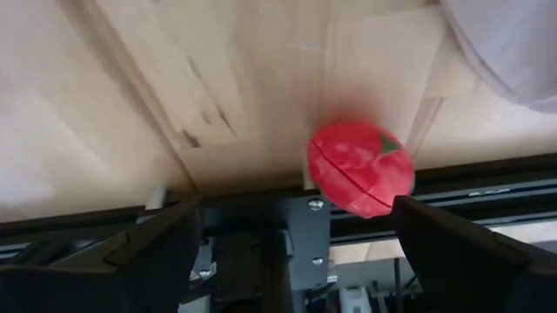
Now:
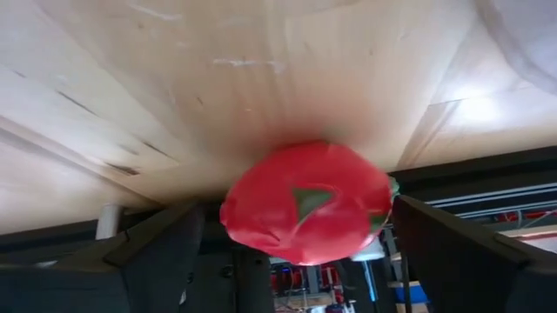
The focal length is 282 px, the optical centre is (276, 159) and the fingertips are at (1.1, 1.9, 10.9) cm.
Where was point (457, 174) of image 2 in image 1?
[445, 179]
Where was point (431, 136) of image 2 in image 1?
[423, 137]
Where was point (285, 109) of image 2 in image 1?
[325, 89]
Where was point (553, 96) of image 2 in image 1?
[507, 103]
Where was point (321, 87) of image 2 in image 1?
[352, 74]
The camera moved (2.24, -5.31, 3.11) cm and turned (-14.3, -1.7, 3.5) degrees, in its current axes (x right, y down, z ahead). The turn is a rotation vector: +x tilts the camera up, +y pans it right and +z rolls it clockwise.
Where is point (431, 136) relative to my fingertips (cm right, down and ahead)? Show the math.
Match in image 1: (423, 137)
Lens distortion: small
Corrected for the turn = (423, 137) rotated by (14.3, 1.7, -3.5) degrees = (439, 52)
Disparity in y = 52 − 136 = -84 px
Pixels from centre = 52 − 159 = -107 px
Depth = (focal length × move down − pixels from centre × move ahead) / disparity = (282 × (-5.31) − (-107) × 3.11) / (-84) = (-1497.42 − (-332.77)) / (-84) = -1164.65 / (-84) = 13.9 cm
Right of the camera = (x − centre x) × depth / focal length = (431 − 276) × 13.9 / 282 = 7.6 cm
Down from the camera = (y − centre y) × depth / focal length = (136 − 159) × 13.9 / 282 = -1.1 cm
Offset = (right, down, depth) − fingertips = (7.6, -1.1, 13.9) − (1.1, 1.9, 10.9) = (6.5, -3.0, 3.0) cm
Between the fingers? no
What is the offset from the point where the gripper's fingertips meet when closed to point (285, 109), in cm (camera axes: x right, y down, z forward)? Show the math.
Match in image 1: (325, 89)
Lens distortion: small
Corrected for the turn = (325, 89) rotated by (14.3, 1.7, -3.5) degrees = (332, 3)
Disparity in y = 3 − 109 = -106 px
Pixels from centre = 3 − 159 = -156 px
Depth = (focal length × move down − pixels from centre × move ahead) / disparity = (282 × (-5.31) − (-156) × 3.11) / (-106) = (-1497.42 − (-485.16)) / (-106) = -1012.26 / (-106) = 9.5 cm
Right of the camera = (x − centre x) × depth / focal length = (285 − 276) × 9.5 / 282 = 0.3 cm
Down from the camera = (y − centre y) × depth / focal length = (109 − 159) × 9.5 / 282 = -1.7 cm
Offset = (right, down, depth) − fingertips = (0.3, -1.7, 9.5) − (1.1, 1.9, 10.9) = (-0.8, -3.6, -1.4) cm
Between the fingers? no
